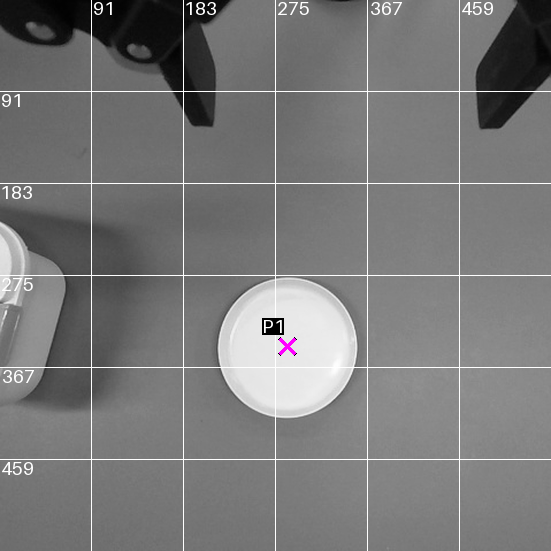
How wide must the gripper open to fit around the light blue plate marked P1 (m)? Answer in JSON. {"value_m": 0.187}
